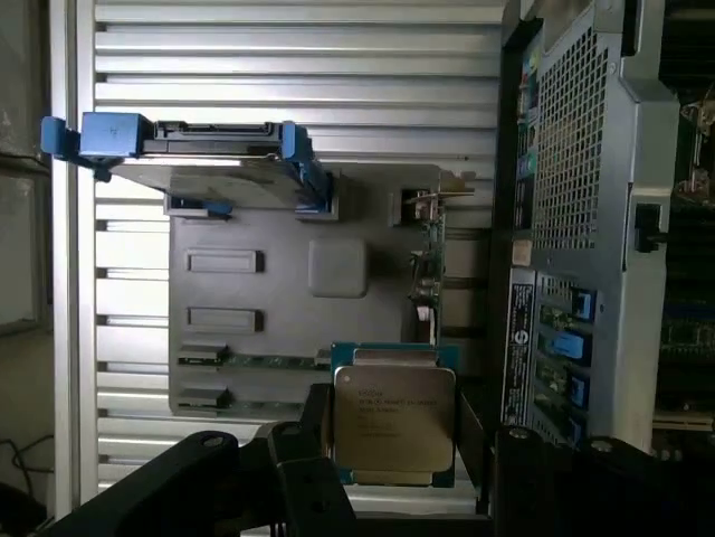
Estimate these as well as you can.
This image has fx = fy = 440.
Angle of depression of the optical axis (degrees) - 84°
